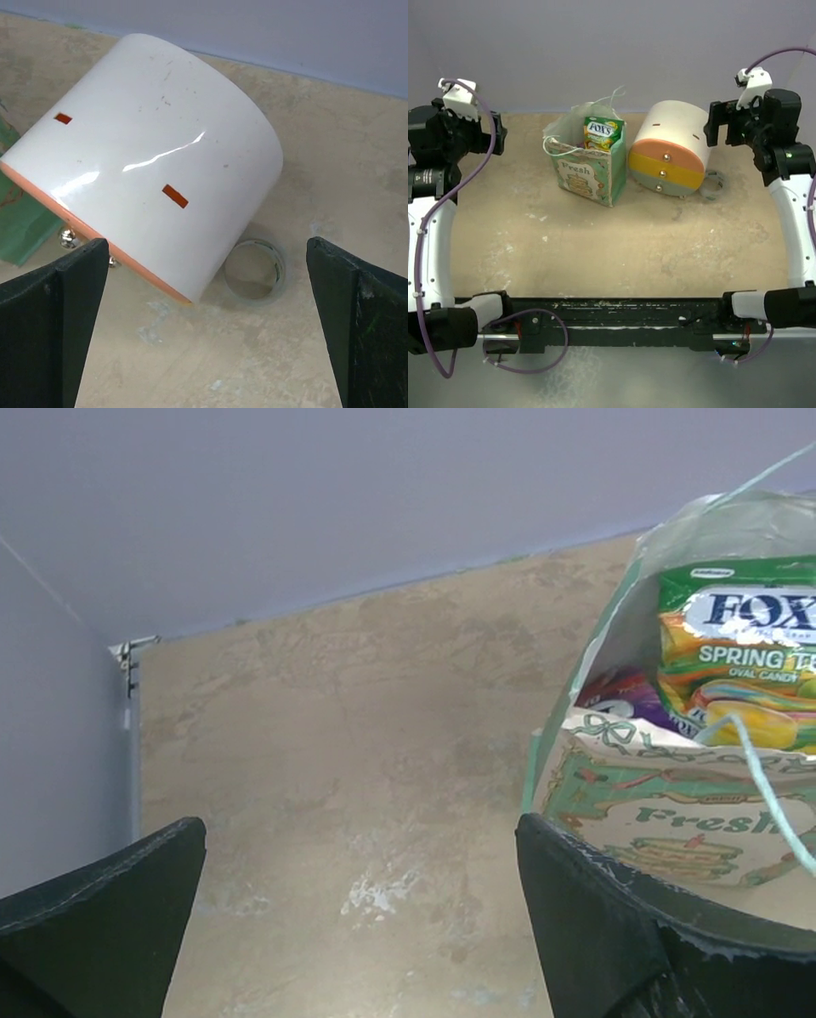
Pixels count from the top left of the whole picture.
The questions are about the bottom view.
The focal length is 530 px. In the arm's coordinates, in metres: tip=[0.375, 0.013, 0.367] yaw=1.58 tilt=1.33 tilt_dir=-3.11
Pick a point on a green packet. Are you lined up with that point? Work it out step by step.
Green packet: at (741, 644)
Where the gripper would land if it went straight down: (417, 957)
Error right in the image ≈ 0.217 m
Error up in the image ≈ 0.156 m
Image right, in the arm's axes = (cos(yaw), sin(yaw)) = (cos(1.58), sin(1.58)) = (-0.009, 1.000)
Image up, in the arm's axes = (-sin(yaw), cos(yaw)) = (-1.000, -0.009)
Move = error right * image right + error up * image up = 0.217 * (-0.009, 1.000) + 0.156 * (-1.000, -0.009) = (-0.158, 0.216) m
Target = tip + move = (0.375, 0.013) + (-0.158, 0.216) = (0.217, 0.229) m
Distance to move = sqrt((-0.158)^2 + 0.216^2) = 0.268 m
Lined up (within 0.02 m)? 0.268 >= 0.02, so no
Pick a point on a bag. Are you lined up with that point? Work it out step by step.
Bag: at (653, 814)
Where the gripper would land if it went straight down: (417, 957)
Error right in the image ≈ 0.156 m
Error up in the image ≈ 0.062 m
Image right, in the arm's axes = (cos(yaw), sin(yaw)) = (cos(1.58), sin(1.58)) = (-0.009, 1.000)
Image up, in the arm's axes = (-sin(yaw), cos(yaw)) = (-1.000, -0.009)
Move = error right * image right + error up * image up = 0.156 * (-0.009, 1.000) + 0.062 * (-1.000, -0.009) = (-0.063, 0.155) m
Target = tip + move = (0.375, 0.013) + (-0.063, 0.155) = (0.312, 0.168) m
Distance to move = sqrt((-0.063)^2 + 0.155^2) = 0.167 m
Lined up (within 0.02 m)? 0.167 >= 0.02, so no
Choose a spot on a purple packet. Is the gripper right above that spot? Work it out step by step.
Purple packet: at (623, 698)
Where the gripper would land if it went straight down: (417, 957)
Error right in the image ≈ 0.162 m
Error up in the image ≈ 0.161 m
Image right, in the arm's axes = (cos(yaw), sin(yaw)) = (cos(1.58), sin(1.58)) = (-0.009, 1.000)
Image up, in the arm's axes = (-sin(yaw), cos(yaw)) = (-1.000, -0.009)
Move = error right * image right + error up * image up = 0.162 * (-0.009, 1.000) + 0.161 * (-1.000, -0.009) = (-0.162, 0.161) m
Target = tip + move = (0.375, 0.013) + (-0.162, 0.161) = (0.213, 0.174) m
Distance to move = sqrt((-0.162)^2 + 0.161^2) = 0.228 m
Lined up (within 0.02 m)? 0.228 >= 0.02, so no
